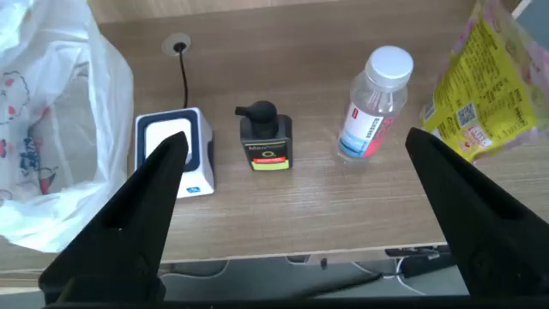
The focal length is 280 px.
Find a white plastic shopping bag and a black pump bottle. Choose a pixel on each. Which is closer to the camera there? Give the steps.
White plastic shopping bag: at (51, 129), depth: about 47.6 cm
Black pump bottle: at (266, 142), depth: about 33.8 cm
Compare the depths: 33.8 < 47.6
Closer to the camera: black pump bottle
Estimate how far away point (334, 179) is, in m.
0.42
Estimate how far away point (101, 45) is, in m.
0.41
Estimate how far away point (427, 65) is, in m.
0.51
